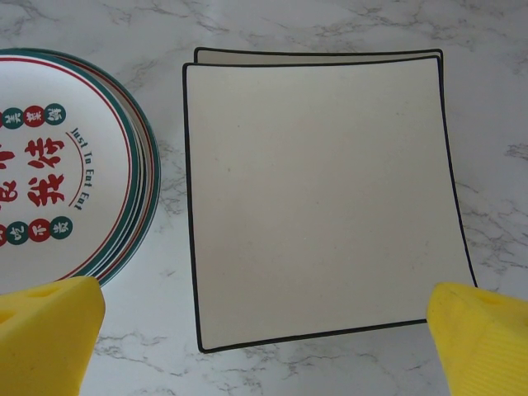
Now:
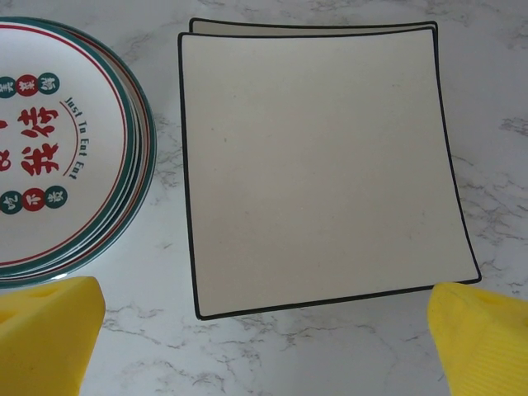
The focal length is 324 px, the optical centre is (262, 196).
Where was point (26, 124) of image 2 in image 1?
[33, 154]
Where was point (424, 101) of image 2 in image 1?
[428, 128]
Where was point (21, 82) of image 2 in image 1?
[28, 113]
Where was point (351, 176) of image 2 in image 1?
[354, 205]
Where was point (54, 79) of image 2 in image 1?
[61, 110]
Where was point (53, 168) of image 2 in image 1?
[58, 199]
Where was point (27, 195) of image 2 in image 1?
[33, 226]
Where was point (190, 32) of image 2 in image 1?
[195, 62]
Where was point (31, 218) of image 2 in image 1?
[37, 248]
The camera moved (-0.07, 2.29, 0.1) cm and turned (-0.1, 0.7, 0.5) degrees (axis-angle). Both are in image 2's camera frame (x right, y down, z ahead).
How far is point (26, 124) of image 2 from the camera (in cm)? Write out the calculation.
In image 1: (33, 154)
Lens distortion: small
With the camera's turn undone = (33, 154) rotated by (0.1, -0.7, -0.5) degrees = (27, 155)
Disparity in y = 155 - 124 = 31 px
Pixels from centre = 155 - 196 = -41 px
Depth = (focal length × move down - pixels from centre × move ahead) / disparity = (324 × 2.29 - (-41) × 0.1) / 31 = (741.96 - (-4.1)) / 31 = 746.06 / 31 = 24.1 cm
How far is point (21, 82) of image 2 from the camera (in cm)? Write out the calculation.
In image 1: (28, 113)
Lens distortion: small
With the camera's turn undone = (28, 113) rotated by (0.1, -0.7, -0.5) degrees = (21, 114)
Disparity in y = 114 - 82 = 32 px
Pixels from centre = 114 - 196 = -82 px
Depth = (focal length × move down - pixels from centre × move ahead) / disparity = (324 × 2.29 - (-82) × 0.1) / 32 = (741.96 - (-8.2)) / 32 = 750.16 / 32 = 23.4 cm
